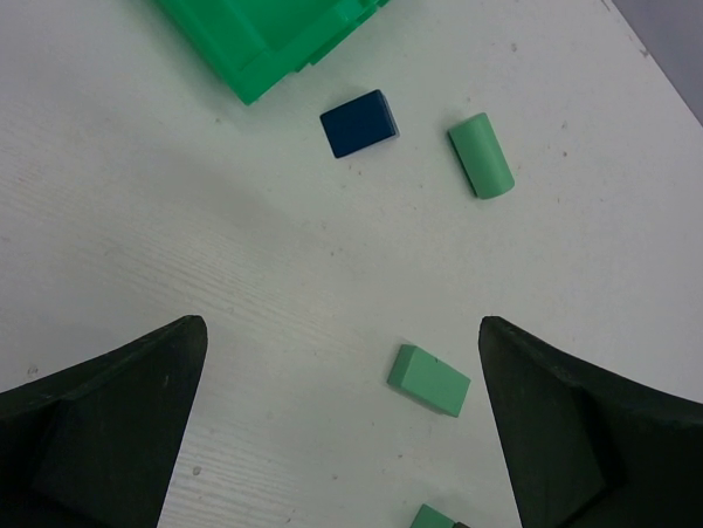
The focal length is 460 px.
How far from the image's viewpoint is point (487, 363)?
0.463ft

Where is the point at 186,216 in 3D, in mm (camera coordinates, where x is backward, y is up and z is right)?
(-240, 25, -86)

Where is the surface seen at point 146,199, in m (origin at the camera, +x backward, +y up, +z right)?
(-0.231, 0.032, -0.103)

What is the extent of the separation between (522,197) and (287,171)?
21.6cm

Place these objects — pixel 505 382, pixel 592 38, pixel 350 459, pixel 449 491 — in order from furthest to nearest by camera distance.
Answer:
pixel 592 38 > pixel 449 491 > pixel 350 459 > pixel 505 382

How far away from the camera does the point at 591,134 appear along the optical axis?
44.8 centimetres

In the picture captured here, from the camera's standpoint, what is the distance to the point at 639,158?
49.6 cm

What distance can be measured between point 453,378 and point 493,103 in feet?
0.74

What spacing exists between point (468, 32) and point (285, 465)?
13.59 inches

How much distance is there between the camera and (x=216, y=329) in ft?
0.80

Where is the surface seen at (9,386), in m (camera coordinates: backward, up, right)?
(-0.195, -0.053, -0.146)

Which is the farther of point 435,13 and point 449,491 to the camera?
point 435,13

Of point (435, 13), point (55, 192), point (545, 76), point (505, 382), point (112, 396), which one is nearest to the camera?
point (112, 396)

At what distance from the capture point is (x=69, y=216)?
212 mm

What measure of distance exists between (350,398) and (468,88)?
253mm

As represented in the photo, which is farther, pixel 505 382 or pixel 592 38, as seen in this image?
pixel 592 38

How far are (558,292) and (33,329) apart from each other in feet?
1.27

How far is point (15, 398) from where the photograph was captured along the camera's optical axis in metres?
0.08

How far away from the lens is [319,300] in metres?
0.28

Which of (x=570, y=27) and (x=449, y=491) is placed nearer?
(x=449, y=491)

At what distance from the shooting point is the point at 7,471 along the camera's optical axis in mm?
70

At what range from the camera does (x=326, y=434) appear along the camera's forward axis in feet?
0.90
